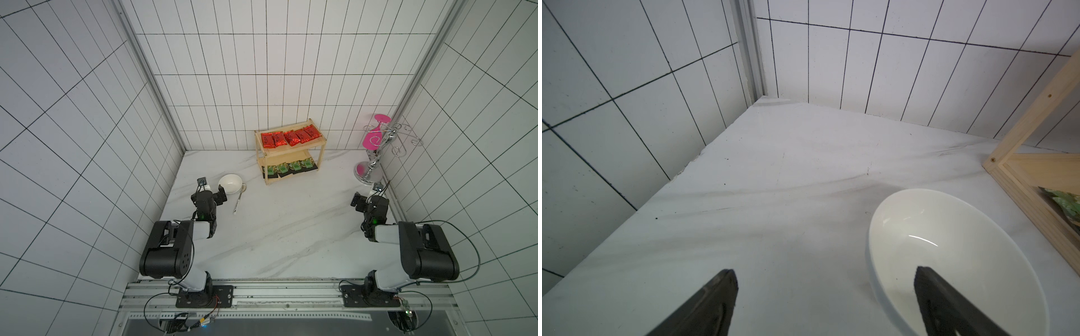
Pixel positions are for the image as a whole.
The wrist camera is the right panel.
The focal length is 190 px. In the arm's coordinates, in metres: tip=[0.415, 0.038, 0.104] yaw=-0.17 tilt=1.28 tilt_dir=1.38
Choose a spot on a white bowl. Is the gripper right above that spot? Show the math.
White bowl: at (950, 247)
Where the gripper would land: (812, 316)
Gap right in the image ≈ 0.124 m
Gap up in the image ≈ 0.045 m
Image right, in the arm's axes = (cos(yaw), sin(yaw)) = (cos(-0.17), sin(-0.17)) = (0.986, -0.169)
Image up, in the arm's axes = (-sin(yaw), cos(yaw)) = (0.169, 0.986)
Move = gap right * image right + gap up * image up = 0.124 * (0.986, -0.169) + 0.045 * (0.169, 0.986) = (0.130, 0.023) m
New position = tip + move = (0.415, 0.038) + (0.130, 0.023) = (0.545, 0.061) m
Distance to move = sqrt(0.130^2 + 0.023^2) = 0.132 m
Lined up (within 0.02 m)? 0.132 >= 0.02, so no
